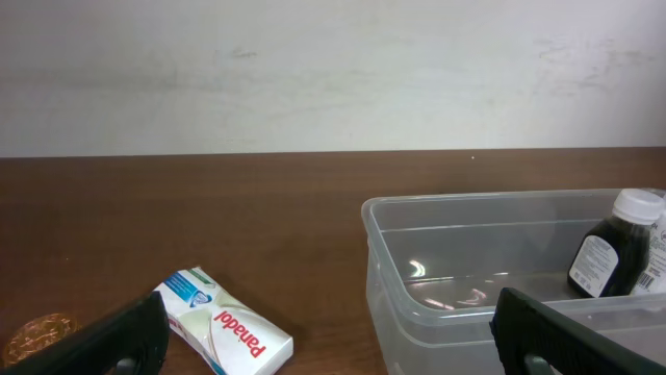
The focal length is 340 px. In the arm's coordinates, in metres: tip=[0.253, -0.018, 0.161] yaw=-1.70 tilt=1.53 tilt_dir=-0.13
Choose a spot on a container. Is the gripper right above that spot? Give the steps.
Container: pixel (461, 245)
Spot straight below the gripper: below the image
Error right in the image ≈ 0.131 m
Error up in the image ≈ 0.194 m
Image right, in the arm's axes = (cos(yaw), sin(yaw)) = (cos(-1.70), sin(-1.70)) = (-0.129, -0.992)
Image up, in the arm's axes = (-sin(yaw), cos(yaw)) = (0.992, -0.129)
Move = error right × image right + error up × image up = 0.131 × (-0.129, -0.992) + 0.194 × (0.992, -0.129) = (0.176, -0.155) m
Goal = tip + move = (0.253, -0.018) + (0.176, -0.155) = (0.429, -0.173) m
Length of the move = √(0.176² + (-0.155)²) = 0.235 m
Lined up (within 0.02 m)? 0.235 ≥ 0.02, so no
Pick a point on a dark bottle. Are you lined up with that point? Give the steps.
Dark bottle: pixel (609, 265)
Spot straight below the gripper: below the image
Error right in the image ≈ 0.255 m
Error up in the image ≈ 0.163 m
Image right, in the arm's axes = (cos(yaw), sin(yaw)) = (cos(-1.70), sin(-1.70)) = (-0.129, -0.992)
Image up, in the arm's axes = (-sin(yaw), cos(yaw)) = (0.992, -0.129)
Move = error right × image right + error up × image up = 0.255 × (-0.129, -0.992) + 0.163 × (0.992, -0.129) = (0.129, -0.274) m
Goal = tip + move = (0.253, -0.018) + (0.129, -0.274) = (0.382, -0.292) m
Length of the move = √(0.129² + (-0.274)²) = 0.303 m
Lined up (within 0.02 m)? 0.303 ≥ 0.02, so no
